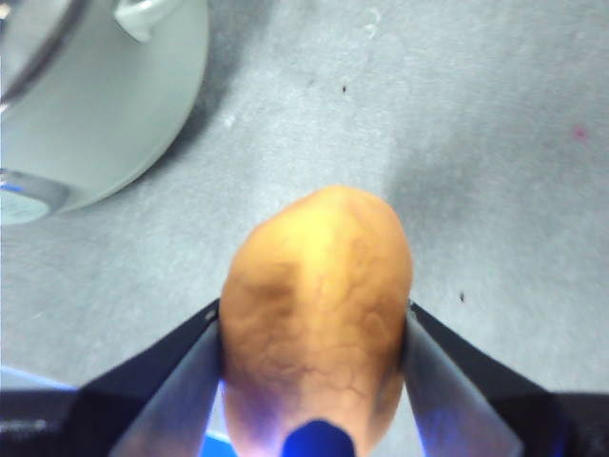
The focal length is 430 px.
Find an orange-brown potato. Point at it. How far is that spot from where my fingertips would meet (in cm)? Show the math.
Where the fingertips would meet: at (311, 310), depth ≈ 13.4 cm
Orange-brown potato: at (316, 290), depth ≈ 9.7 cm
Ahead = object depth - fingertip depth = 9.7 - 13.4 = -3.7 cm
Right of the fingertips ≈ 0.1 cm
Down from the fingertips ≈ -1.1 cm
Straight-line distance = √(ahead² + right² + down²) = √((-3.7)² + 0.1² + (-1.1)²) = 3.9 cm
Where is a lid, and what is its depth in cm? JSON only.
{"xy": [34, 26], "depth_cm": 17.6}
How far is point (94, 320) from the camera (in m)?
0.315
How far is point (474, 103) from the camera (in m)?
0.295
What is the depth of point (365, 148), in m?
0.302
